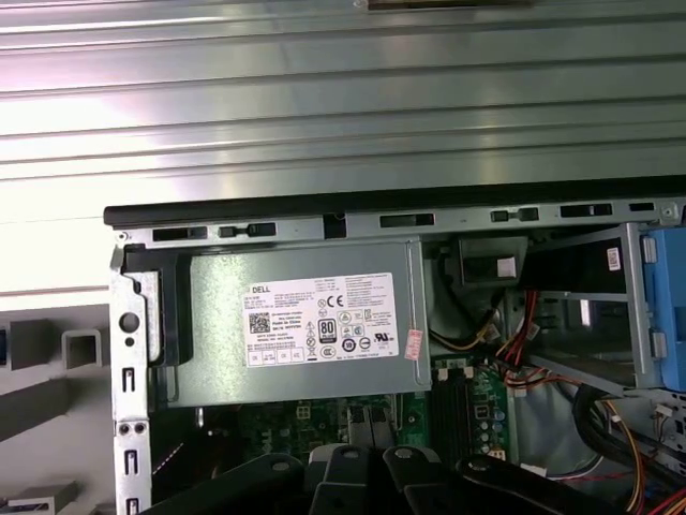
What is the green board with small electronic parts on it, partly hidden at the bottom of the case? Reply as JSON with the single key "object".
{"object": "computer motherboard"}
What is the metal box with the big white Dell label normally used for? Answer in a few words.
Supplying power to a computer
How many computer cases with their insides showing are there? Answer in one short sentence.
There is one open computer case.
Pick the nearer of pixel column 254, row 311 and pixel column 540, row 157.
pixel column 254, row 311
